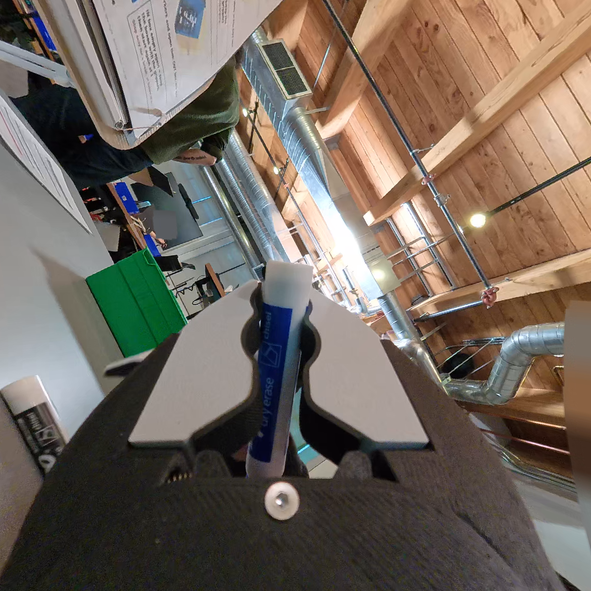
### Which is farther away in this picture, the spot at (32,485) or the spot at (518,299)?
The spot at (518,299)

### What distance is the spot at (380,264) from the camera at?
~10.2 feet

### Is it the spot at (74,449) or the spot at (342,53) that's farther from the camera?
The spot at (342,53)

